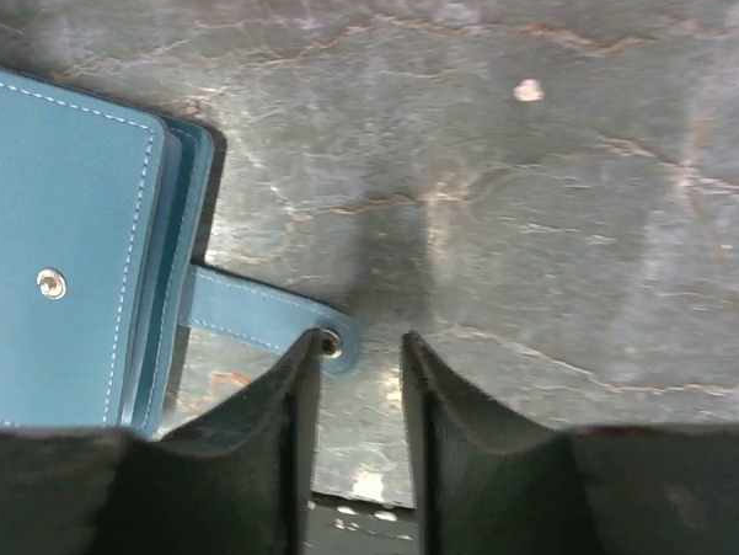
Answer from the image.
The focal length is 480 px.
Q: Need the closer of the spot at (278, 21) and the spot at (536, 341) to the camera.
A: Should be the spot at (278, 21).
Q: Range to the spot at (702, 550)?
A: About 2.9 cm from the camera.
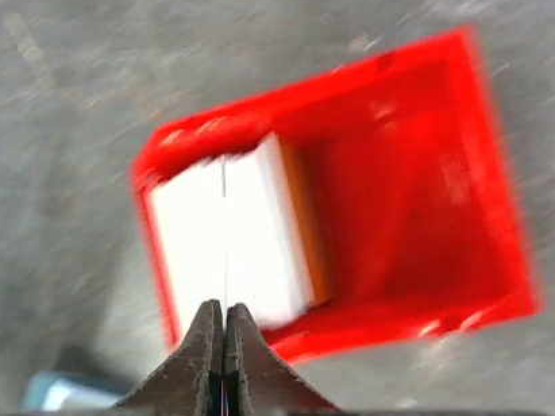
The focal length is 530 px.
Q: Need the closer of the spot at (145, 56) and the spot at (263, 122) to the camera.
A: Should be the spot at (263, 122).
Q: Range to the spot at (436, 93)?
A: About 27.1 cm from the camera.
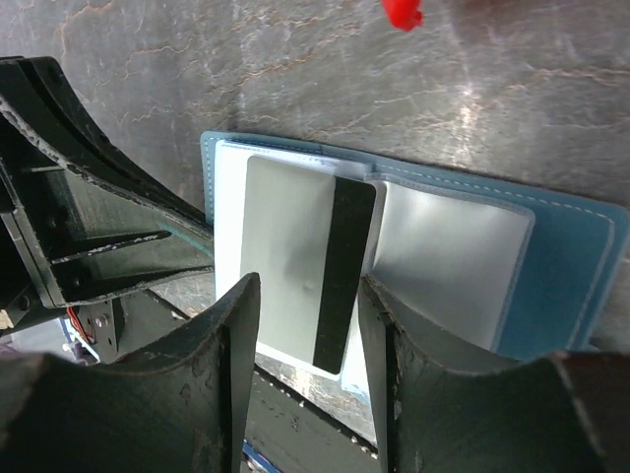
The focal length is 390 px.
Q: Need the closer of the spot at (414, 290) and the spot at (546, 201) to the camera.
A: Should be the spot at (546, 201).
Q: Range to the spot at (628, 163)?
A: About 9.7 cm from the camera.
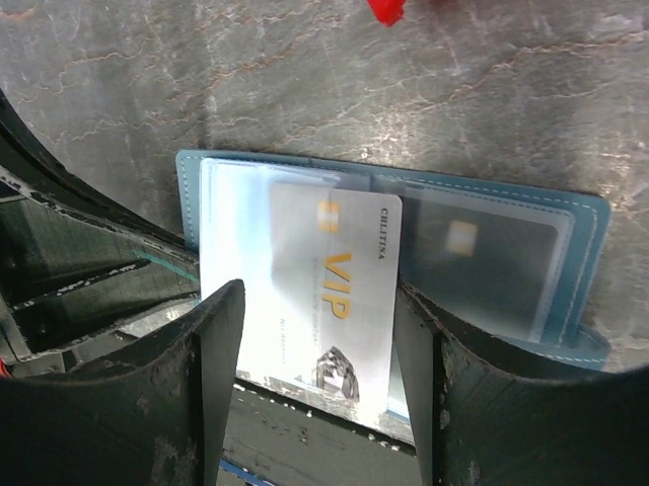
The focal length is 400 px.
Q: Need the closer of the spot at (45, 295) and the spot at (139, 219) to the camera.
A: Should be the spot at (45, 295).
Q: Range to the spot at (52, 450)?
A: About 4.9 cm from the camera.
